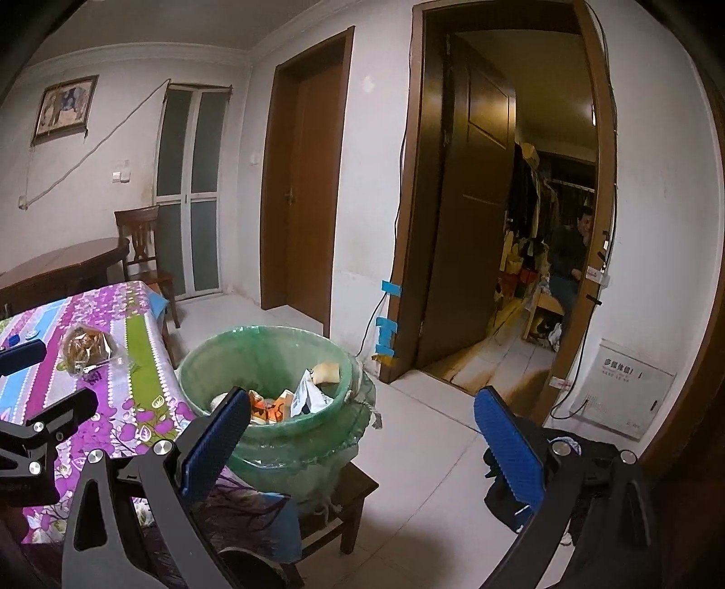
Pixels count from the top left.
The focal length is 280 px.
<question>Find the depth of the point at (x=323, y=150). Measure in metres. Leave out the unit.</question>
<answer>1.728</answer>
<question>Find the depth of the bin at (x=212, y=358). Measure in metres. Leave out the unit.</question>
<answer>0.375</answer>
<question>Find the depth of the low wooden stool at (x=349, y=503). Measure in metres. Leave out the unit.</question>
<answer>0.388</answer>
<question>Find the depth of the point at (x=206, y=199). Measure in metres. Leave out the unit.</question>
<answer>2.190</answer>
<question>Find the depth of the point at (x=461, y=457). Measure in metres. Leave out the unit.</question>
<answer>0.993</answer>
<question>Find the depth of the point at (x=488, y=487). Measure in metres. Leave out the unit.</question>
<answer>0.834</answer>
